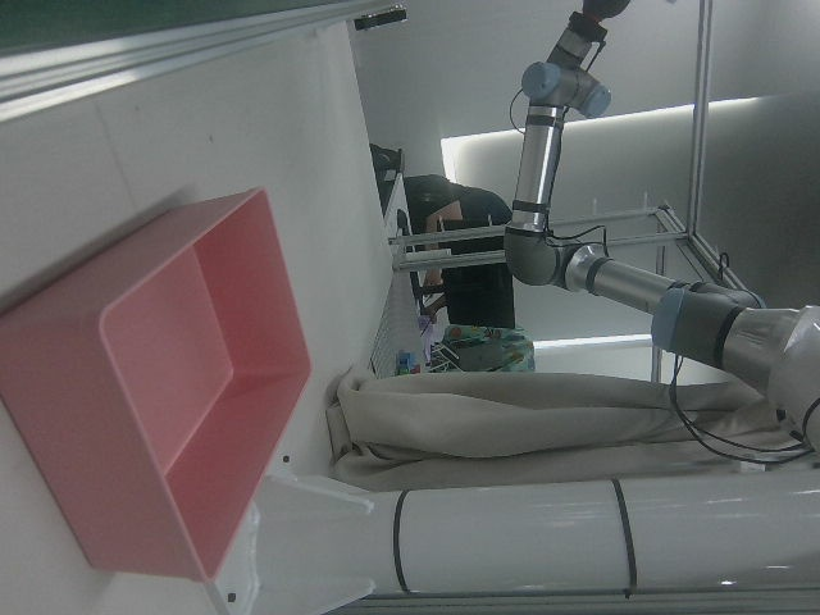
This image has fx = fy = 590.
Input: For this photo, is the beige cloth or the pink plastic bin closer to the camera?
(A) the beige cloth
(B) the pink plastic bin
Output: B
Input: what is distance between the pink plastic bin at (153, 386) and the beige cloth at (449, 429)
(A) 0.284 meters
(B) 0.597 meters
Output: B
